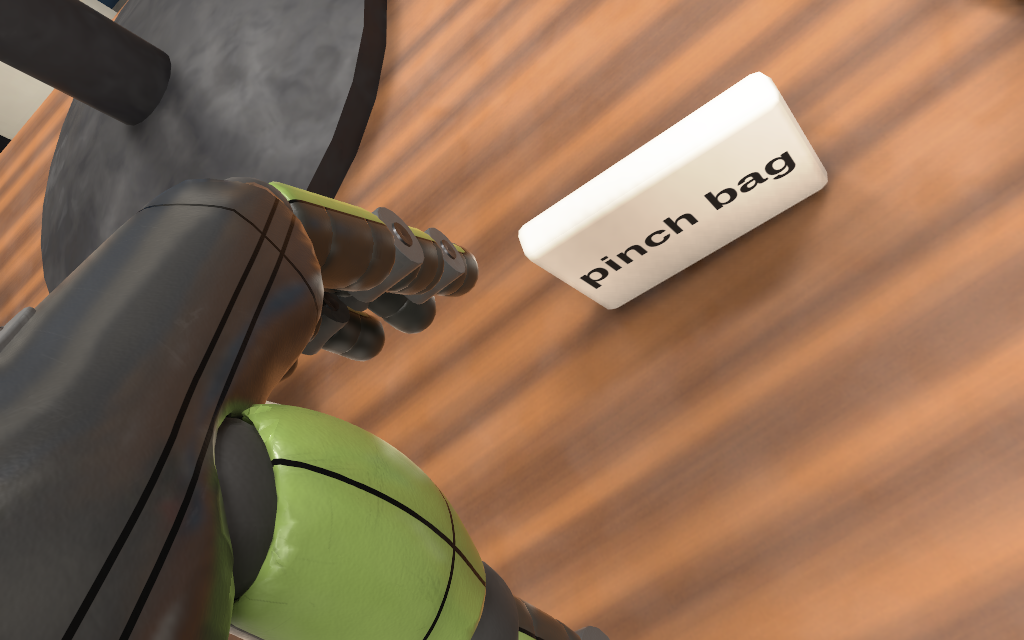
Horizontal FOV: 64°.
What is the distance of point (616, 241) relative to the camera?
0.381m

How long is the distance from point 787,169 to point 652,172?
0.225 ft

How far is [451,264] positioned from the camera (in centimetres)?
20.2

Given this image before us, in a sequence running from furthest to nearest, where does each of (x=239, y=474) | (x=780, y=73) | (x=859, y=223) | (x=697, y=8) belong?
(x=697, y=8)
(x=780, y=73)
(x=859, y=223)
(x=239, y=474)

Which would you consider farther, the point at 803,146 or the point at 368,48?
the point at 368,48

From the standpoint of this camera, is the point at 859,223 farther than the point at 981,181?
Yes

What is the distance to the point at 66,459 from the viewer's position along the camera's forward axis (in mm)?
76

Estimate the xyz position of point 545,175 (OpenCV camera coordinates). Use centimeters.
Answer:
(2.0, -8.8, 49.8)

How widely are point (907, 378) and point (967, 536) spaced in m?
0.068

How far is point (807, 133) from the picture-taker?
0.410 metres

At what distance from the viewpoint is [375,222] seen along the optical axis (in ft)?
0.564

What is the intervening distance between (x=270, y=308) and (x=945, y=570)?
31.2 cm

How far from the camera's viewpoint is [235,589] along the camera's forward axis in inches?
3.73

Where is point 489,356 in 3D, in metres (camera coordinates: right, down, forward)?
(-0.013, 0.022, 0.483)

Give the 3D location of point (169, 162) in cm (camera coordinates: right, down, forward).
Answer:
(-27.2, -12.5, 64.7)

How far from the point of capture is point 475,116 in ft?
1.795

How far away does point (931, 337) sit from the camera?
0.352 m

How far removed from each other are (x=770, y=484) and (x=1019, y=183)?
0.552ft

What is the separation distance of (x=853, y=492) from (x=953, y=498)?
0.038 metres

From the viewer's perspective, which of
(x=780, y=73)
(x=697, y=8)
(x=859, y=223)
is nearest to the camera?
(x=859, y=223)

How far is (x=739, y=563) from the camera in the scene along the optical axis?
0.370 metres

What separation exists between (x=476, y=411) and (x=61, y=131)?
63.0 cm

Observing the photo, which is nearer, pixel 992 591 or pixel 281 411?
pixel 281 411
